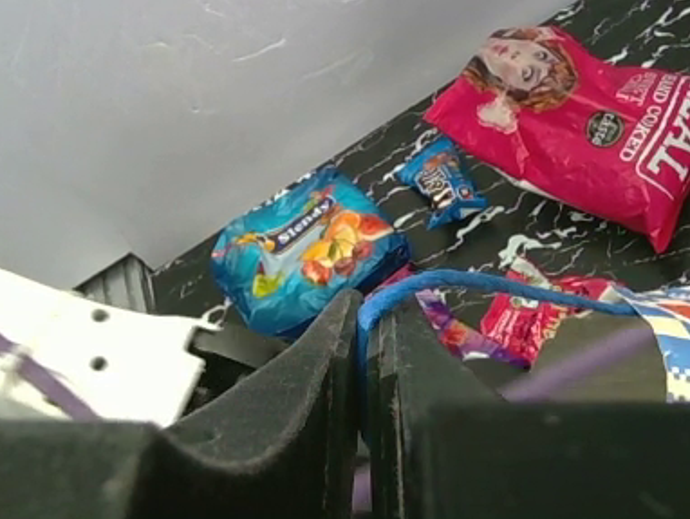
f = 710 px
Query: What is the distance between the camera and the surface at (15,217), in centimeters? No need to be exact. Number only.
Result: 79
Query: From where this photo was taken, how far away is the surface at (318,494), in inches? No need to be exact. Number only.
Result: 4
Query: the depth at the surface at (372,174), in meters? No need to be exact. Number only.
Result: 0.77
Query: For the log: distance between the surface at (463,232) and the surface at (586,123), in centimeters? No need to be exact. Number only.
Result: 16
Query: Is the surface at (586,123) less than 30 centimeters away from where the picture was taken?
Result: no
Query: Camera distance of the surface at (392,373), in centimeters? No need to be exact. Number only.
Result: 10
